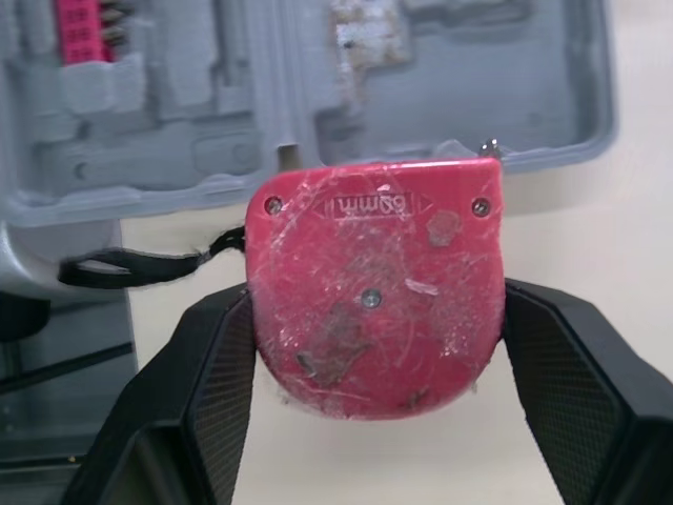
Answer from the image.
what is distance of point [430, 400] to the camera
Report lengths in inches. That's 3.6in.
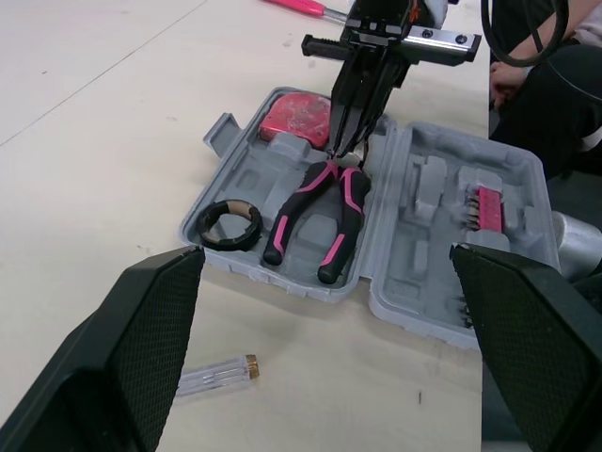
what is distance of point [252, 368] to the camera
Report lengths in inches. That's 8.2in.
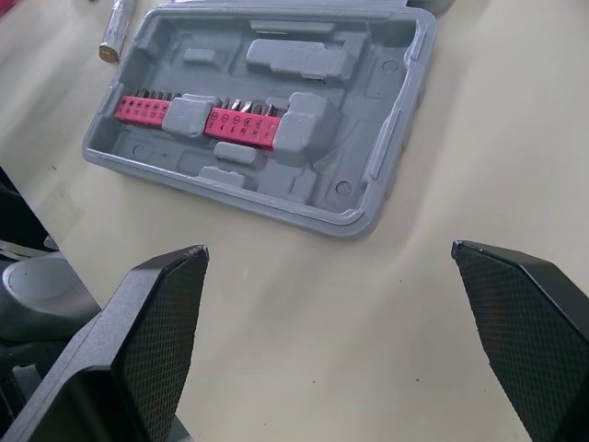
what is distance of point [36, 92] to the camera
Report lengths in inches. That's 12.5in.
